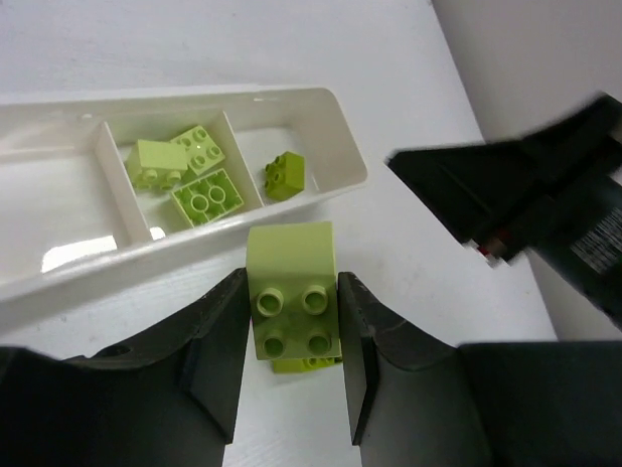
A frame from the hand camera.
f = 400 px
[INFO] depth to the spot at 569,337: 24.9 in
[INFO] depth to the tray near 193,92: 10.3 in
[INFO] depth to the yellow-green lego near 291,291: 5.5 in
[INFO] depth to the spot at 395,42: 22.4 in
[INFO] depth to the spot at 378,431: 2.6 in
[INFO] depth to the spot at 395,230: 17.5 in
